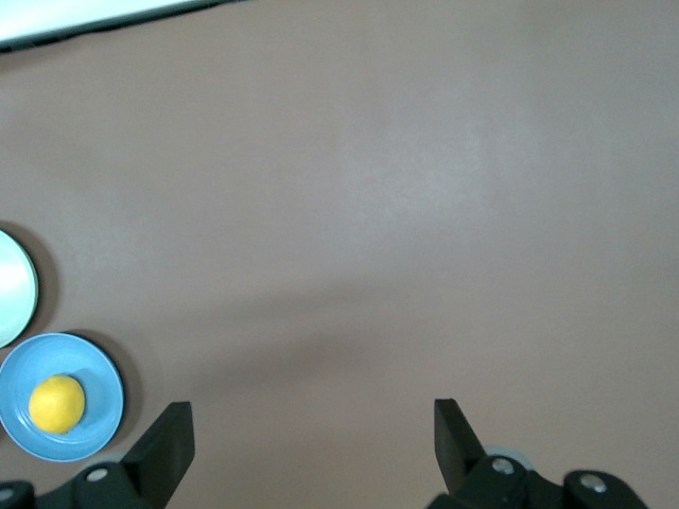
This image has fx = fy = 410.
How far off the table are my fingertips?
Around 0.433 meters
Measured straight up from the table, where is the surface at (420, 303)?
Around 0.000 meters
